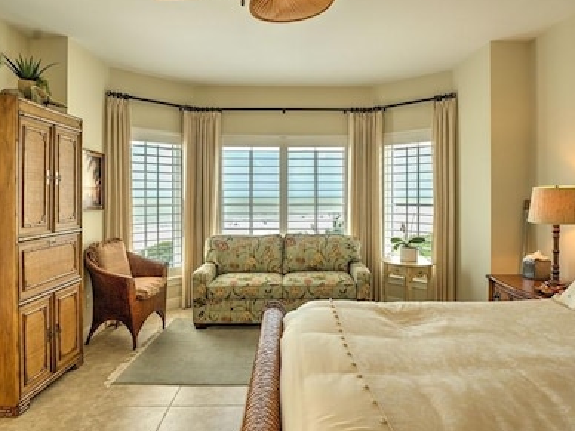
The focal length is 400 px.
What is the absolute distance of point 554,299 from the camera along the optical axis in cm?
227

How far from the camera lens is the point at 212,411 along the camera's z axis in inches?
109

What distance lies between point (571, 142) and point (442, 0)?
5.25ft

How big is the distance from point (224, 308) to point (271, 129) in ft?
7.89

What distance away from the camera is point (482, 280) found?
4.07 metres

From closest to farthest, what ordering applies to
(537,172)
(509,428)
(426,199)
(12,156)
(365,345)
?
(509,428), (365,345), (12,156), (537,172), (426,199)

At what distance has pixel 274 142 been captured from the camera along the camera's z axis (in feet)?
17.5

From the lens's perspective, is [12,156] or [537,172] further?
[537,172]

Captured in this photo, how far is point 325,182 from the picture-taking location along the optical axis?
17.7ft

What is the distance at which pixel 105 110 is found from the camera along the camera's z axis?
14.7ft

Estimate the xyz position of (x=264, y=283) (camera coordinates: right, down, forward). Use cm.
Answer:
(-23, 71, 430)

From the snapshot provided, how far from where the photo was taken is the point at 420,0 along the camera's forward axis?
9.32 feet

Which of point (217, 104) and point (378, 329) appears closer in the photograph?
point (378, 329)

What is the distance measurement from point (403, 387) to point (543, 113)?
11.0 feet

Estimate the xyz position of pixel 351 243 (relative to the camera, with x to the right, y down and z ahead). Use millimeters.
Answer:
(797, 326, 4861)

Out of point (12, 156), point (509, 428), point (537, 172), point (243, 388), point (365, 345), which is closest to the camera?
point (509, 428)

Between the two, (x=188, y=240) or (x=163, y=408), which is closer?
(x=163, y=408)

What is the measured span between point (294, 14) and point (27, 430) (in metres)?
2.96

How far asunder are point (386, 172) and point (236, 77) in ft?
7.47

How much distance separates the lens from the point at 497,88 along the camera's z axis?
372 centimetres

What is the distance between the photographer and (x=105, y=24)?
11.1 feet

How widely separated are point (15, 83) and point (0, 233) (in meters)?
1.69

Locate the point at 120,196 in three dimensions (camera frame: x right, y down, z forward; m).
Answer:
(-1.86, -0.23, 4.56)
